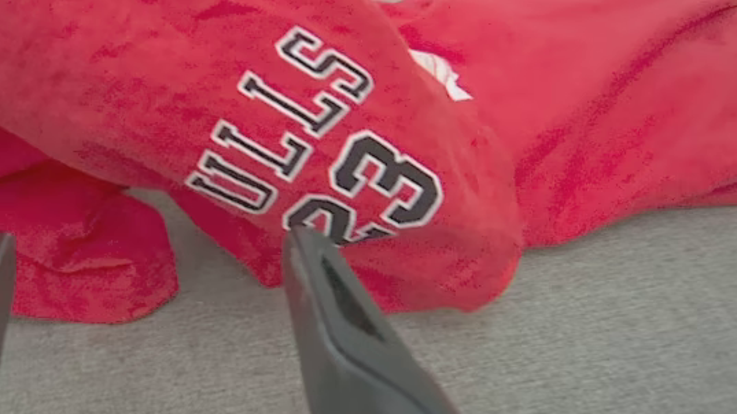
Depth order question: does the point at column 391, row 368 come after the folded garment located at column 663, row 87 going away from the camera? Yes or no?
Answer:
no
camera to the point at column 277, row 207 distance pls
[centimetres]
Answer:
The point at column 277, row 207 sits about 16.1 cm away.
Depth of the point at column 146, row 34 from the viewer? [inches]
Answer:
About 5.3 in.
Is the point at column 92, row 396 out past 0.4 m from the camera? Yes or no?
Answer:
no
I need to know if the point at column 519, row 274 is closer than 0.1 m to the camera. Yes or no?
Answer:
no
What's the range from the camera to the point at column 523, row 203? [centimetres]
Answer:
Roughly 24.7 cm from the viewpoint.
